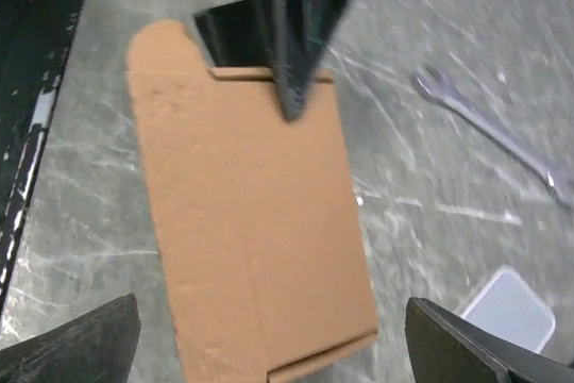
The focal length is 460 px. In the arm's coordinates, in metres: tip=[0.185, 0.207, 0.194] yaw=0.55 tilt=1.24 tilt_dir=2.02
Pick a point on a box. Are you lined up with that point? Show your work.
Box: pixel (246, 170)
Where the gripper would land, going straight down: (226, 356)
Error right in the image: about 0.004 m
Error up in the image: about 0.103 m
Image right, in the arm's axes = (cos(yaw), sin(yaw)) = (cos(0.55), sin(0.55)) = (0.853, 0.523)
Image up, in the arm's axes = (-sin(yaw), cos(yaw)) = (-0.523, 0.853)
Move = error right * image right + error up * image up = 0.004 * (0.853, 0.523) + 0.103 * (-0.523, 0.853) = (-0.050, 0.090) m
New position = tip + move = (0.185, 0.207) + (-0.050, 0.090) = (0.135, 0.297) m
Length of the move = sqrt((-0.050)^2 + 0.090^2) = 0.103 m
Lined up (within 0.02 m)? 0.103 >= 0.02, so no
